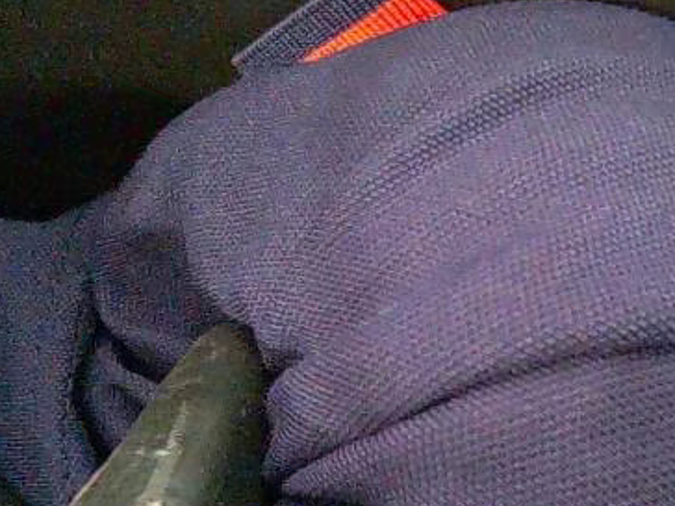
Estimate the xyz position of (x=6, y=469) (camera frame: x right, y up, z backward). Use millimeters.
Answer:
(-48, -32, -116)

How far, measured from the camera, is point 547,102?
3.07 inches

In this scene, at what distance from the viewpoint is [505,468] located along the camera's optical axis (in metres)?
0.059

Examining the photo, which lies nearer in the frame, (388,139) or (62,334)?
(388,139)

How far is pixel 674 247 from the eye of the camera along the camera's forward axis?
63 mm

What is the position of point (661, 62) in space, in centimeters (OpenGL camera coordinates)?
(3.7, 2.2, -8.4)

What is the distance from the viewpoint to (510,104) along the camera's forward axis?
0.260 feet

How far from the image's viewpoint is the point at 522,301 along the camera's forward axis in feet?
0.205

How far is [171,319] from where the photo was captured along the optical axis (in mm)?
110

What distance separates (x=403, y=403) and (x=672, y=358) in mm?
23

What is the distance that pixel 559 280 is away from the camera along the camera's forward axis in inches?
2.45

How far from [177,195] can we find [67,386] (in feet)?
0.110

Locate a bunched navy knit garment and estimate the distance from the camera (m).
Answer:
(531, 277), 0.064 m

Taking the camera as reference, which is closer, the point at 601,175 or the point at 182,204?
the point at 601,175

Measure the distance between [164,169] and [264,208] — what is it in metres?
0.026

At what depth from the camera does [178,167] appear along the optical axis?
110 millimetres

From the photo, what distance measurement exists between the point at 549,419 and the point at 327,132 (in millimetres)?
49

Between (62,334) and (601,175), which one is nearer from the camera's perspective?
(601,175)
